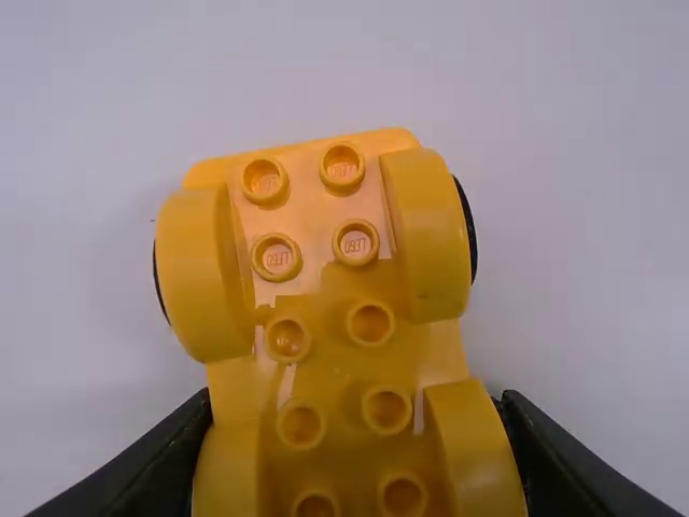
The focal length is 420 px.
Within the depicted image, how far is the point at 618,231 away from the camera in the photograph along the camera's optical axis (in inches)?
4.17

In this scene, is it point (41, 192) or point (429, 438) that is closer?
point (429, 438)

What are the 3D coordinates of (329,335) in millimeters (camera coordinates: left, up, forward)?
(4, -14, 78)

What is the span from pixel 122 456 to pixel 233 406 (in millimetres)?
19

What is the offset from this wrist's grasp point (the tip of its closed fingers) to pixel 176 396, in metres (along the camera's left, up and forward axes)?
(0.045, 0.001, 0.010)

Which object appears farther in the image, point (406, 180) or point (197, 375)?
point (197, 375)

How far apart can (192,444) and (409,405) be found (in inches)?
1.55

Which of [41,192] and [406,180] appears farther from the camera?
[41,192]

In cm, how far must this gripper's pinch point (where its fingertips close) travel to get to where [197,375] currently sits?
4.2

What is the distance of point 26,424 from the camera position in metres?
0.105

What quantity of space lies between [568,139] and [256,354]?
9.4 centimetres

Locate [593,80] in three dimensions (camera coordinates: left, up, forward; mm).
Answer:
(-64, 48, 110)

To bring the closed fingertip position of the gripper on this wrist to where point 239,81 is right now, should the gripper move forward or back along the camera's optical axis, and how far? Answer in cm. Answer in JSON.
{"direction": "forward", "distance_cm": 1.9}

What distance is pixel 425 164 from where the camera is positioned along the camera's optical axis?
74 mm

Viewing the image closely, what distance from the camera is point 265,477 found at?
0.077 meters

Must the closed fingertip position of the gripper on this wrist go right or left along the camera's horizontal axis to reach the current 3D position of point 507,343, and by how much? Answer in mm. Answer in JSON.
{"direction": "right", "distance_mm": 38}

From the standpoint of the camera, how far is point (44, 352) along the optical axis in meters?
0.107

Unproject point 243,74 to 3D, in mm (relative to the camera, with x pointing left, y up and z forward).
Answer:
(30, 51, 114)

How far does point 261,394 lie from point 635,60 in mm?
125

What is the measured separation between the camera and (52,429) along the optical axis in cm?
10.5

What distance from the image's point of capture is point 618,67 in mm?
110

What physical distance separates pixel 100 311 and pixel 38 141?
0.051m

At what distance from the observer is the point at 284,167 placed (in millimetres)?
81

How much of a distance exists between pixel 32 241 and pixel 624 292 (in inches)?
6.05

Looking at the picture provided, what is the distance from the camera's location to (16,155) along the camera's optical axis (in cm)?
11.3
